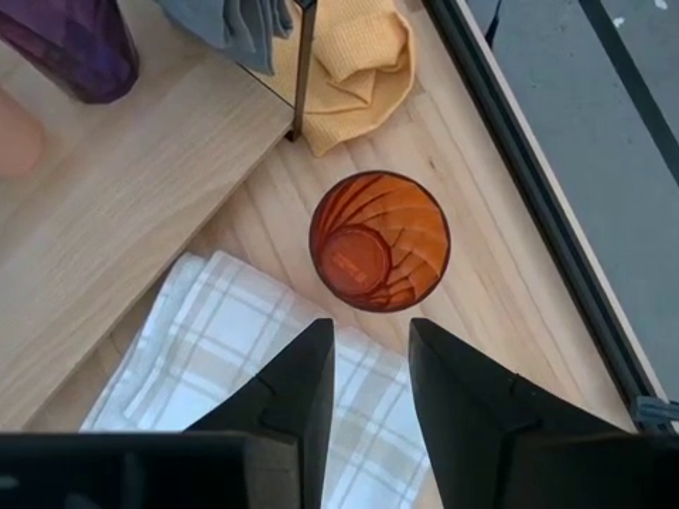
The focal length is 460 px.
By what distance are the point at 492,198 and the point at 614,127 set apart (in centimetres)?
125.0

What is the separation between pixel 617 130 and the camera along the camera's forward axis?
140.3 cm

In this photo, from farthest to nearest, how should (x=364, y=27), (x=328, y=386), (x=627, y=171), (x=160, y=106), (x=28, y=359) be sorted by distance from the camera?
(x=627, y=171), (x=364, y=27), (x=160, y=106), (x=28, y=359), (x=328, y=386)

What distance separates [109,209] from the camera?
0.336 meters

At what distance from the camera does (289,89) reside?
0.368 m

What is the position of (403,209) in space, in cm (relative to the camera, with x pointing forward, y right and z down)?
(32.7, 4.6, -3.2)

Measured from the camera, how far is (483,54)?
1.375 feet

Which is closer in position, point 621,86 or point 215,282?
point 215,282

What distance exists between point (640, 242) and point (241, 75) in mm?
1398

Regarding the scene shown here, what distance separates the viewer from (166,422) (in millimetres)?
336

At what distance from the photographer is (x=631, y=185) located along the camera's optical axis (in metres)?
1.384

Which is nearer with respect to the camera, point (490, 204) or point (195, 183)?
point (195, 183)

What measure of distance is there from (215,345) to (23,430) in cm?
14.0

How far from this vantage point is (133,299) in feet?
1.080

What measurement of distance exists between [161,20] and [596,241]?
1333 millimetres

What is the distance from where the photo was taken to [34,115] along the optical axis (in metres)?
0.339

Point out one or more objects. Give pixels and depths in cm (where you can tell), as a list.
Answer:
- dark orange cup [379, 239]: 39.4 cm
- white checked cloth [253, 368]

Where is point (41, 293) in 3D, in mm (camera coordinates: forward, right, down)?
(321, -212, 28)
